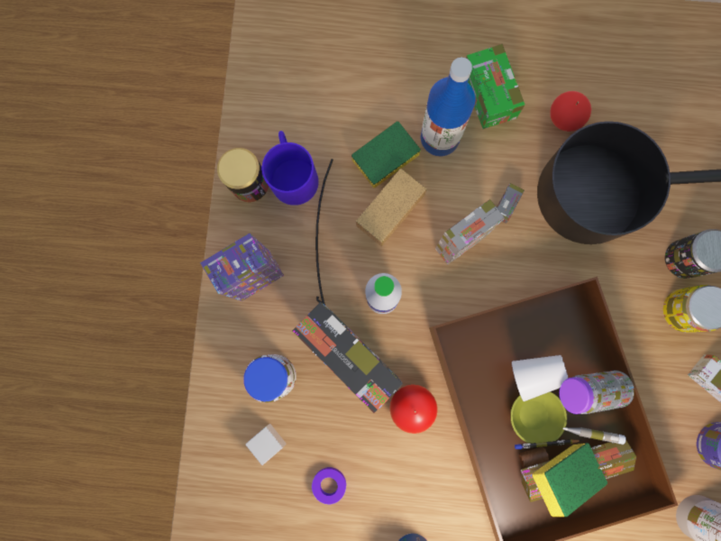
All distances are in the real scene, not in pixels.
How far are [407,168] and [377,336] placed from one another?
1.072ft

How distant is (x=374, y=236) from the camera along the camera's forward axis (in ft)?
3.684

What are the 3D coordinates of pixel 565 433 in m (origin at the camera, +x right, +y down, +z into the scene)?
(0.370, 0.293, 1.117)

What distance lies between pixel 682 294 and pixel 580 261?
17.8cm

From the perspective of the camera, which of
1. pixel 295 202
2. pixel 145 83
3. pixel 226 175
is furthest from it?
pixel 145 83

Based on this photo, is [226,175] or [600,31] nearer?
[226,175]

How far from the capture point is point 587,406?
97.7 cm

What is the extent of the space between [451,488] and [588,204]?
22.90 inches

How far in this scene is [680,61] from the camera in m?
1.199

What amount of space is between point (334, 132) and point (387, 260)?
0.270m

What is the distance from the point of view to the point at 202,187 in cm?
216.0

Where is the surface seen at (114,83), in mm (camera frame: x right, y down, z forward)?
(-878, -669, 2215)

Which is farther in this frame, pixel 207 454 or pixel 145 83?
pixel 145 83

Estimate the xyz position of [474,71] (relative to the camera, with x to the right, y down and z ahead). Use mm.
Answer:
(209, -364, 1134)

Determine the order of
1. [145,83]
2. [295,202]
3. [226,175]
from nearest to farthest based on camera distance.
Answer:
1. [226,175]
2. [295,202]
3. [145,83]

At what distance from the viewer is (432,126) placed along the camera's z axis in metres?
1.061

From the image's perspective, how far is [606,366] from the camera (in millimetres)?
1129

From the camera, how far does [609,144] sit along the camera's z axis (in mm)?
1157

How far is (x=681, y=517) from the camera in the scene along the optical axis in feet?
3.535

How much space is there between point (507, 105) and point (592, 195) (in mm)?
236

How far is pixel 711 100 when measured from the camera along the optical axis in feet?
3.898

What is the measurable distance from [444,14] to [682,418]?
883mm
